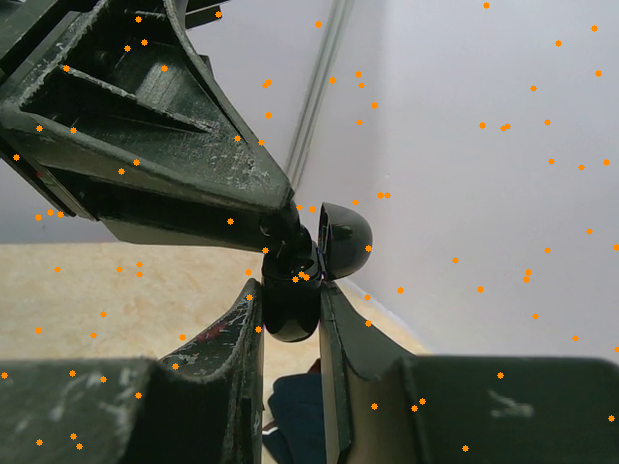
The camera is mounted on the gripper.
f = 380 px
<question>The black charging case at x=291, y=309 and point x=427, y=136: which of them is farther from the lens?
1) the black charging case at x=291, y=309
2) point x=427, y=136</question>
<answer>2) point x=427, y=136</answer>
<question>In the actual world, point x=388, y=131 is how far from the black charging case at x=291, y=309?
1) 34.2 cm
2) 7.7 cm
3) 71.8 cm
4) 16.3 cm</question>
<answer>3) 71.8 cm</answer>
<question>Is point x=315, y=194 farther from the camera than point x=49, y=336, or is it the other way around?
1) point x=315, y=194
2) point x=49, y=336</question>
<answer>1) point x=315, y=194</answer>
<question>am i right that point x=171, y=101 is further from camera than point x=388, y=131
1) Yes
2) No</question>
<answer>2) No</answer>
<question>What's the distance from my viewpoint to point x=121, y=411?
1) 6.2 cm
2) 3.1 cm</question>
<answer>2) 3.1 cm</answer>
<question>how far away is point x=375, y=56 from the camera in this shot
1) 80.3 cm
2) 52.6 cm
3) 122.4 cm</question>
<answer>1) 80.3 cm</answer>
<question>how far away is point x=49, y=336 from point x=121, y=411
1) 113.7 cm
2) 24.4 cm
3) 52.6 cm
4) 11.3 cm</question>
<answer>3) 52.6 cm</answer>
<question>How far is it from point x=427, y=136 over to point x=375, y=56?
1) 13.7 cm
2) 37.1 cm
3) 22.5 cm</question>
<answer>3) 22.5 cm</answer>
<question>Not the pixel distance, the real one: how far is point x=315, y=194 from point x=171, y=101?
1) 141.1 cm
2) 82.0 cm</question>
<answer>2) 82.0 cm</answer>
